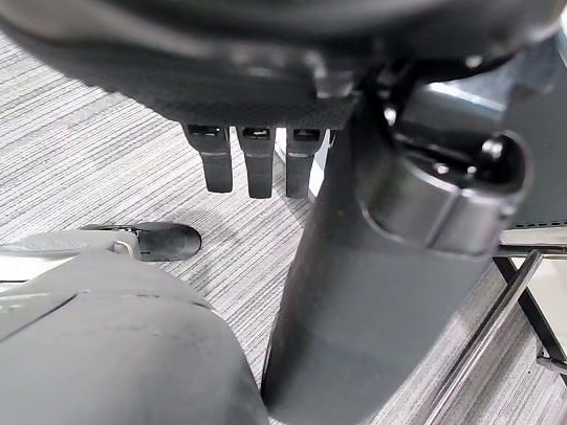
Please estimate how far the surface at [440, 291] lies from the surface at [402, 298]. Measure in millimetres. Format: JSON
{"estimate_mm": 8}
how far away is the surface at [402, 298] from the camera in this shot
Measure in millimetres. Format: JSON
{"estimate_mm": 67}
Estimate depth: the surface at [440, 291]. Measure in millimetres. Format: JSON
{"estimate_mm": 66}
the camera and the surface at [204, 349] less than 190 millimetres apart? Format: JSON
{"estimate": true}
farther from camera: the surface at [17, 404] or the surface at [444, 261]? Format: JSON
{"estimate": "surface at [17, 404]"}
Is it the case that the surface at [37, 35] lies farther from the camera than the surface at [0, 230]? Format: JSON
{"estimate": false}
